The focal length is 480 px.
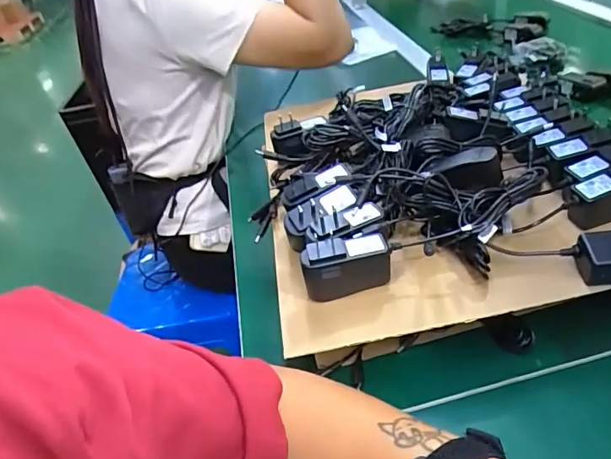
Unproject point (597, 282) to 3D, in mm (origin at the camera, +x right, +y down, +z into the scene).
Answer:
(230, 42, 360)

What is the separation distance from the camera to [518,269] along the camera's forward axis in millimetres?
400

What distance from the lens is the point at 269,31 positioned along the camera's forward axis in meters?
0.72

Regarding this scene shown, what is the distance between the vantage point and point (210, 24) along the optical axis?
71.2 centimetres

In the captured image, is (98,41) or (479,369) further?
(98,41)

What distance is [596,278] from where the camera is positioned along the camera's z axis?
1.175 ft

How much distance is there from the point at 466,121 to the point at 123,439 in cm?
44.2

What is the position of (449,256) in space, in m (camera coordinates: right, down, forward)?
(0.131, 0.025, 0.427)

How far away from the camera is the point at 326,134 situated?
0.55 metres

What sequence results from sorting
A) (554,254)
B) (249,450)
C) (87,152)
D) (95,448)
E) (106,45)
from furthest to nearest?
(87,152) > (106,45) > (554,254) > (249,450) > (95,448)

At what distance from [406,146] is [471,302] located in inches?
6.76

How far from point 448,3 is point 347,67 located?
1254 mm

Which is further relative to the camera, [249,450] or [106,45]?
[106,45]

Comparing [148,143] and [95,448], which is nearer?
[95,448]

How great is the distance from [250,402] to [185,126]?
0.63 m

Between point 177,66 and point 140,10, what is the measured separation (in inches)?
3.34

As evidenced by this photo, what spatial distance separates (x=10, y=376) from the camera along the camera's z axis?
193 millimetres

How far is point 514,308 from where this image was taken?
366 millimetres

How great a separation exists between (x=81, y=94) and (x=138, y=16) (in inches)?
30.41

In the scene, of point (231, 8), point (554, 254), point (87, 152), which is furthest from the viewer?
point (87, 152)

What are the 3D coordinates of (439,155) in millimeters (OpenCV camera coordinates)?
(131, -72, 466)

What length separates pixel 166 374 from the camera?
264 mm

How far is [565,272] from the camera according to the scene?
1.256ft
